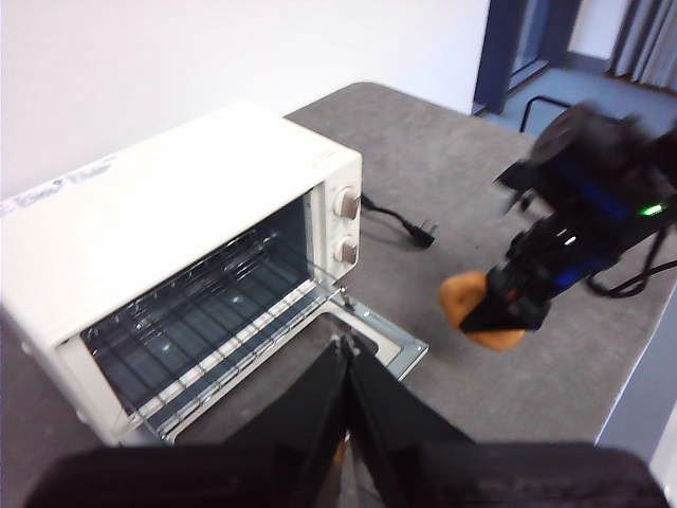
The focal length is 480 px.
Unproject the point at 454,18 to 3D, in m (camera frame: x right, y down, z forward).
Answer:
(0.332, -0.729, 1.489)

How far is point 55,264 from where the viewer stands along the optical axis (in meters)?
0.412

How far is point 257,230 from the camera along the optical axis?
2.242ft

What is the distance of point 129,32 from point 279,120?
0.324 m

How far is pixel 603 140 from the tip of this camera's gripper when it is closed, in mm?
329

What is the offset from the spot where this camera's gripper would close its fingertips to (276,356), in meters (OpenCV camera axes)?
(-0.088, 0.096, 0.472)

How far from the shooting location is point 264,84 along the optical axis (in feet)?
3.290

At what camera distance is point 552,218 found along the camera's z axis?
1.378 feet

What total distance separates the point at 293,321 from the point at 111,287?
0.765ft

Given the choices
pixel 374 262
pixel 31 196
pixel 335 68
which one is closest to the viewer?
pixel 31 196

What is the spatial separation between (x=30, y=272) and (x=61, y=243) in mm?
39

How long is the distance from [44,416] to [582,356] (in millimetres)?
629

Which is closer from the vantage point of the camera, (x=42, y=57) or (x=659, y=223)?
(x=659, y=223)

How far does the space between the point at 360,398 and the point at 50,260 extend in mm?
411

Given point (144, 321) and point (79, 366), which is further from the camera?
point (144, 321)

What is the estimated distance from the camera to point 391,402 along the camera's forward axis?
9.1 centimetres

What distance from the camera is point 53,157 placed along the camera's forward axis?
735mm

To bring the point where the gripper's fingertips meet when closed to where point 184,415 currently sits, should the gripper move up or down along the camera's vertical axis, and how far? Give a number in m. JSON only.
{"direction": "down", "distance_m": 0.131}

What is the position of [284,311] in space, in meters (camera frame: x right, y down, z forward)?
(-0.077, 0.070, 0.593)

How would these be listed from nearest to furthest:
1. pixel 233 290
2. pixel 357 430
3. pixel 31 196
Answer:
pixel 357 430, pixel 31 196, pixel 233 290

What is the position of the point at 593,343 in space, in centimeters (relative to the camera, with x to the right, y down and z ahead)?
(31.4, 11.3, 61.3)

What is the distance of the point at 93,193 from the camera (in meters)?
0.491

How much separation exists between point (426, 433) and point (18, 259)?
447 millimetres

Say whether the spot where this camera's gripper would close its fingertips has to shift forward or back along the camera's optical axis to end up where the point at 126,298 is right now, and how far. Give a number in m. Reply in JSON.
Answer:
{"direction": "forward", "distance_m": 0.264}

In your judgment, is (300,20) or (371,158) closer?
(371,158)

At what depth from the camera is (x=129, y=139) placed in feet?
2.688

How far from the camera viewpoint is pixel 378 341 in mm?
608
